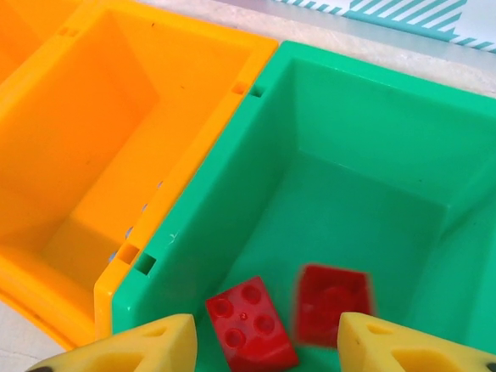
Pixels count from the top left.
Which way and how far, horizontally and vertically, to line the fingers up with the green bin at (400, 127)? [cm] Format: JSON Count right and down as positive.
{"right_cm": 6.6, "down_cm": -3.5}
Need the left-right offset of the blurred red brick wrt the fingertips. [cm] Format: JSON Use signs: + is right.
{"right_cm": 3.5}
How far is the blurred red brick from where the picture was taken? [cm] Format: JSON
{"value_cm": 16.9}
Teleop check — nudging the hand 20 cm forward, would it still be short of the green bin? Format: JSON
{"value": false}
